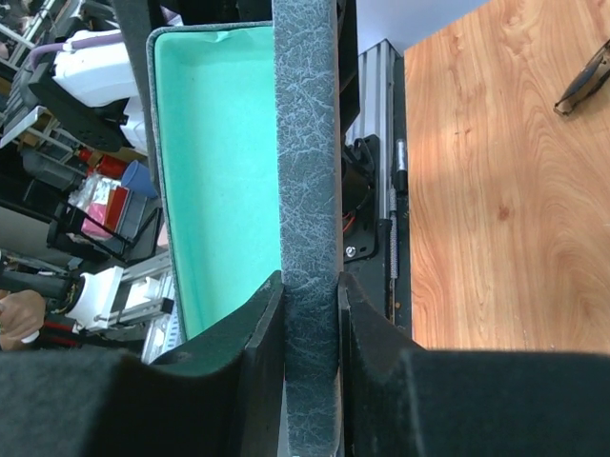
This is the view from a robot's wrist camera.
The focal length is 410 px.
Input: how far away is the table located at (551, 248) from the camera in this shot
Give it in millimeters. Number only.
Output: 374
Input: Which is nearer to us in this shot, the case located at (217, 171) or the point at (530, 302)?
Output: case located at (217, 171)
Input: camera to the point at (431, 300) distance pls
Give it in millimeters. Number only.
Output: 443
